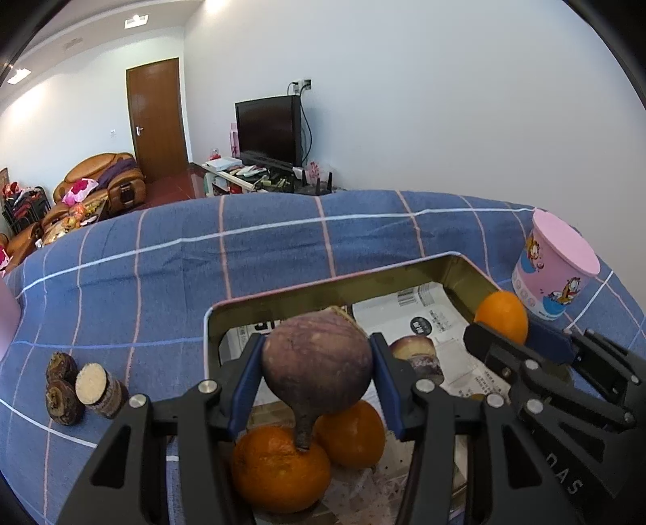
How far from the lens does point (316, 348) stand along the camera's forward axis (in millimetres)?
89

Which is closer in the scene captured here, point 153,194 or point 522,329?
point 522,329

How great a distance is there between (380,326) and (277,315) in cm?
7.7

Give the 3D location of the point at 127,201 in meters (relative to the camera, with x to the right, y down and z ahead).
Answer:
(-2.256, -0.892, 2.225)

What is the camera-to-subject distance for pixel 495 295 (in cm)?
11.4

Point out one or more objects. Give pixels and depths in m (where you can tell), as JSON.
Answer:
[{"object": "pink cartoon-printed tub", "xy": [555, 269]}, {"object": "shallow metal tin", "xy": [283, 292], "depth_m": 0.153}, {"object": "purple-brown bulb-shaped root", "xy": [317, 362], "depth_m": 0.087}]

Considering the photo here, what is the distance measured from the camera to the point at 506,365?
79mm

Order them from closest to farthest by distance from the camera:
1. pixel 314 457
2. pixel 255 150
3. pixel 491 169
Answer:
pixel 314 457, pixel 491 169, pixel 255 150

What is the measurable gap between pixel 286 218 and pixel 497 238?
0.242 m

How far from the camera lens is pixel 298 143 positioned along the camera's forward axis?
128.1 cm

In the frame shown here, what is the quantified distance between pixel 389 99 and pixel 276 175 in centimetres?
80.2

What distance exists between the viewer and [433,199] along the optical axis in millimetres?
237

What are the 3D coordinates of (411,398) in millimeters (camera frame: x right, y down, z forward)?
(32, 41, 72)

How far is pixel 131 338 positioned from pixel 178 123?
14.066 feet

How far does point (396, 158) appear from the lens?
1009 mm

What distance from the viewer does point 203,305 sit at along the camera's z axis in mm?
189

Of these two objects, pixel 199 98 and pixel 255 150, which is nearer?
pixel 255 150

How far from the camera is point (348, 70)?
3.046 feet
